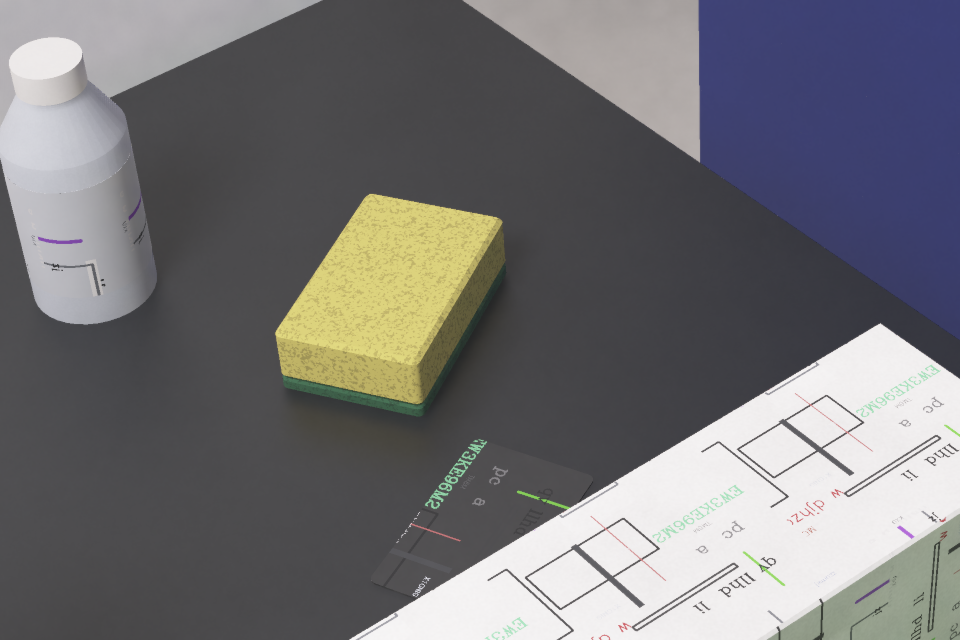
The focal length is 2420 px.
The distance from the bottle at (74, 188) to the sponge at (392, 304) is 14.0 centimeters.
The scene depth at the bottle at (74, 188) is 99.8 centimeters.
The spot at (21, 151) and the spot at (673, 142) differ in depth, and the closer of them is the spot at (21, 151).
Between the spot at (593, 160) and the card at (478, 515), the one that lies farther from the camera is the spot at (593, 160).
The scene depth at the sponge at (392, 304) is 99.3 centimeters.
Measured in 3D, the distance from the spot at (744, 37) to the card at (478, 515) is 54.2 centimeters.
Measured point to point, the spot at (118, 192) and the spot at (21, 151) are 4.5 centimeters apart.
